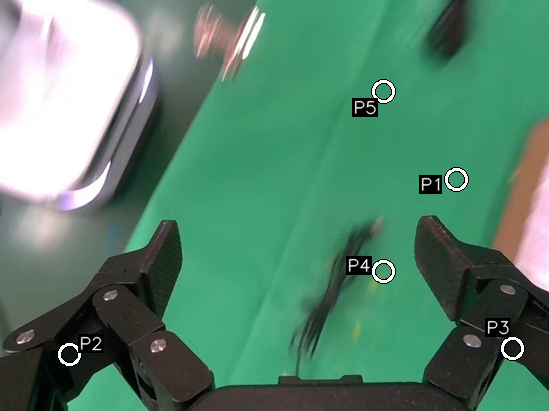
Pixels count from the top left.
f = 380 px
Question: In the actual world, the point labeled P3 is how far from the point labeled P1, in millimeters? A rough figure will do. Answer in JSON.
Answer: {"answer_mm": 430}

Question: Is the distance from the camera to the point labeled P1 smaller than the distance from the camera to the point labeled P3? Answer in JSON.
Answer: {"answer": false}

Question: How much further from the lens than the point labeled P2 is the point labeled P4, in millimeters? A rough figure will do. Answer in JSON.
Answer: {"answer_mm": 364}

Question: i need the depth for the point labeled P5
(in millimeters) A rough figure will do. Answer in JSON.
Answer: {"answer_mm": 478}

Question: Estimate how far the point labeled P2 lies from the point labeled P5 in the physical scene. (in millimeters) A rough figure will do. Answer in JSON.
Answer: {"answer_mm": 468}

